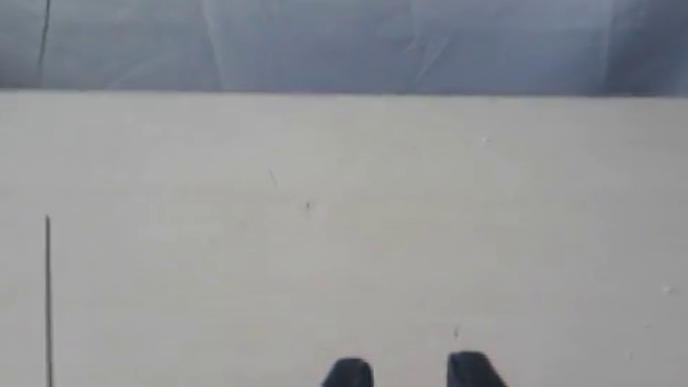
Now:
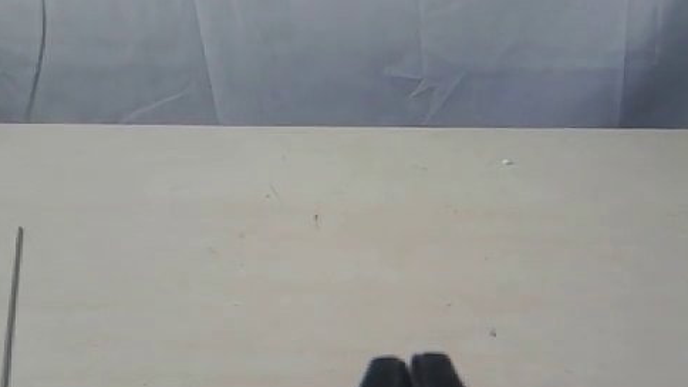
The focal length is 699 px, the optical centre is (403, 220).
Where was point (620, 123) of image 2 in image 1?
[604, 87]
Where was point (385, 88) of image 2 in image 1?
[379, 46]
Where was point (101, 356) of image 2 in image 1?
[127, 349]
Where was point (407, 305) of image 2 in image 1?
[387, 299]
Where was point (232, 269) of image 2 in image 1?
[235, 260]
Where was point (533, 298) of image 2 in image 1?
[497, 292]
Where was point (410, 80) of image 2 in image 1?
[402, 38]
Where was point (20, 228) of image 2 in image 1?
[47, 216]
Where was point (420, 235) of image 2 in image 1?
[402, 224]
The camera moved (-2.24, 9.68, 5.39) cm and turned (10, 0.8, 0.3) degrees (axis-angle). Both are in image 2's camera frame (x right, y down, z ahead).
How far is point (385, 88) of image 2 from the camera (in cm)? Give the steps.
Same point in image 1: (379, 46)
Lens distortion: small
Without the rotation = (379, 46) rotated by (-10, -0.8, -0.3) degrees = (369, 171)
Parallax in y = 171 - 88 = 83 px
Pixels from centre = 171 - 220 = -49 px
Depth = (focal length * move down - pixels from centre * move ahead) / parallax = (699 * 9.68 - (-49) * 5.39) / 83 = (6766.32 - (-264.11)) / 83 = 7030.43 / 83 = 84.7 cm
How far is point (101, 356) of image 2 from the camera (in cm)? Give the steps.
Same point in image 1: (127, 349)
Lens distortion: small
Without the rotation = (127, 349) rotated by (-10, -0.8, -0.3) degrees = (103, 484)
Parallax in y = 484 - 356 = 128 px
Pixels from centre = 484 - 220 = 264 px
Depth = (focal length * move down - pixels from centre * move ahead) / parallax = (699 * 9.68 - 264 * 5.39) / 128 = (6766.32 - 1422.96) / 128 = 5343.36 / 128 = 41.7 cm
